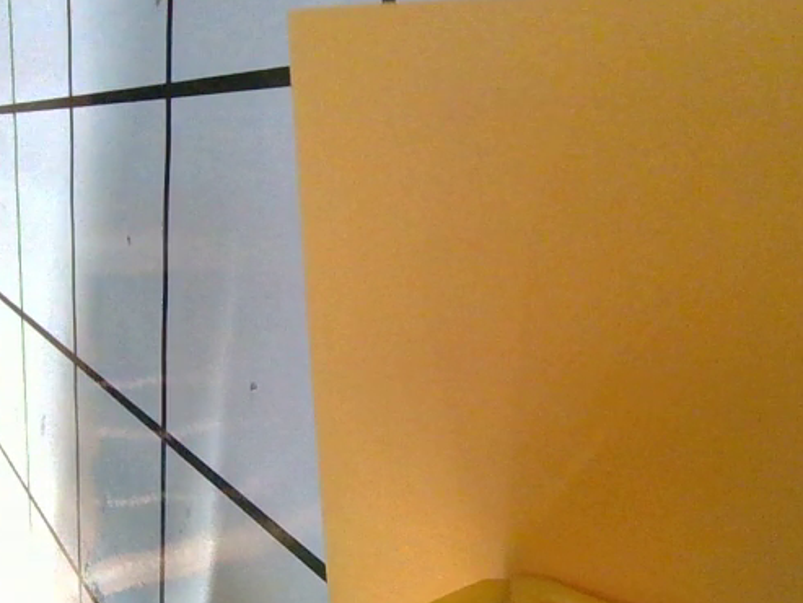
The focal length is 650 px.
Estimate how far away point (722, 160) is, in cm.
6.3
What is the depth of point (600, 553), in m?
0.081
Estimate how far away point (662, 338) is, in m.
0.070
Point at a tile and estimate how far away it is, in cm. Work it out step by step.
Location: (238, 333)
Endpoints: (217, 97), (246, 492)
Span in the image = √((246 - 217)² + (492 - 97)²) = 396 px
Actual span ≈ 9.7 cm
Depth = focal length · actual span / span in the image = 650 · 9.7 / 396 = 15.9 cm
